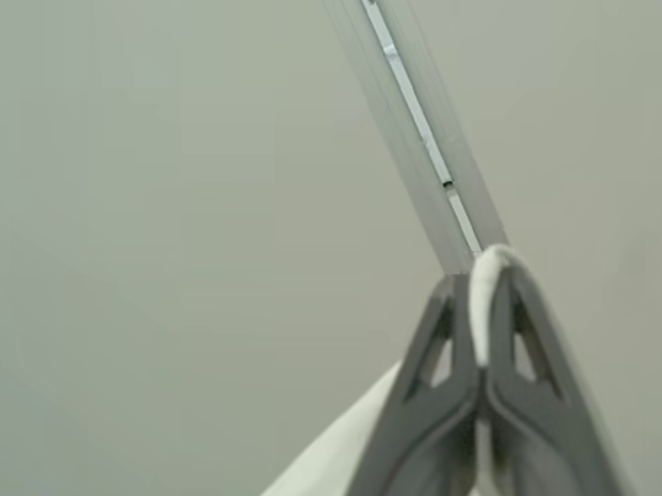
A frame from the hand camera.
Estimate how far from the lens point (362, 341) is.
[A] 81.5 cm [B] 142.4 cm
A
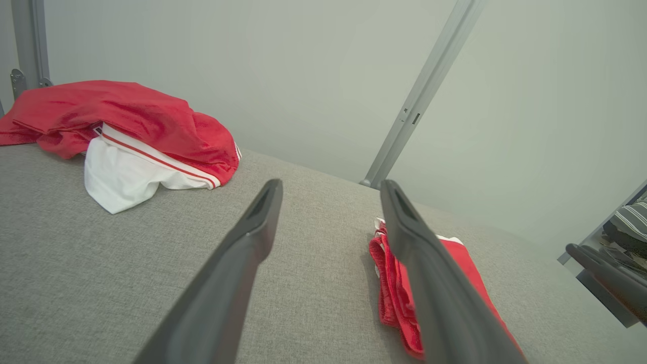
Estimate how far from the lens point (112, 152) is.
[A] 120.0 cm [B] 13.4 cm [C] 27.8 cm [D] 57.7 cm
C
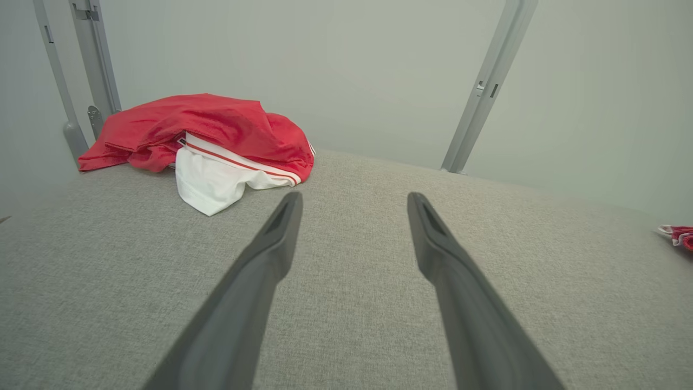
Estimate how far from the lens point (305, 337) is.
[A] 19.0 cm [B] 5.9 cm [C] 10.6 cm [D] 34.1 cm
A
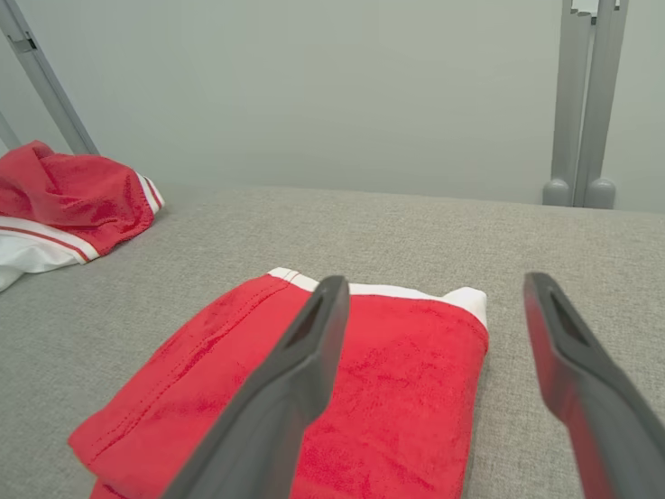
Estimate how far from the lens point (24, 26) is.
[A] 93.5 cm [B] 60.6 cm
A
